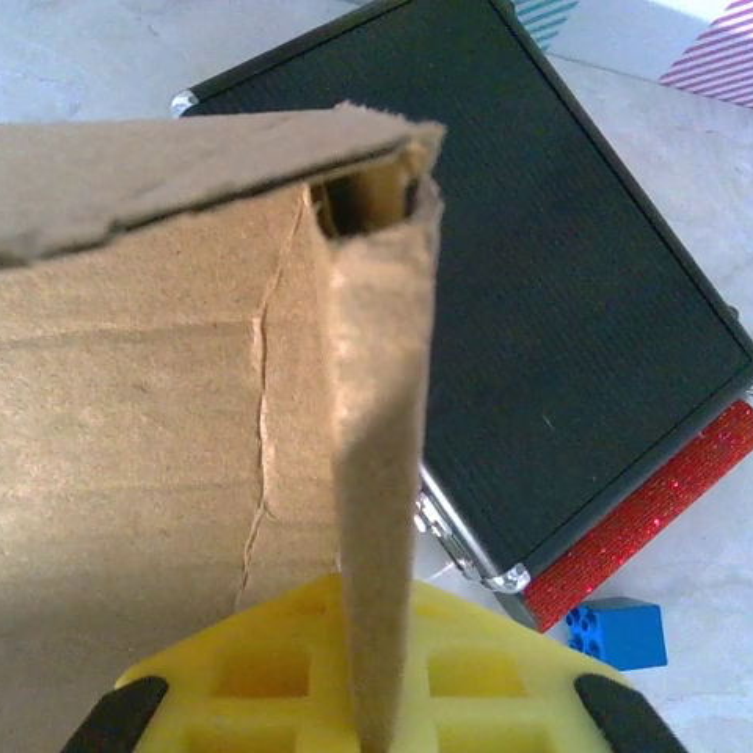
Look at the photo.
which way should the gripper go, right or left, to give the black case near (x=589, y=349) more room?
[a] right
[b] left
b
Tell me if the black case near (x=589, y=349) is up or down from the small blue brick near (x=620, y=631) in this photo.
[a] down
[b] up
b
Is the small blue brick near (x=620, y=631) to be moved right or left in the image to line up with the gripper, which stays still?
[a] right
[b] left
b
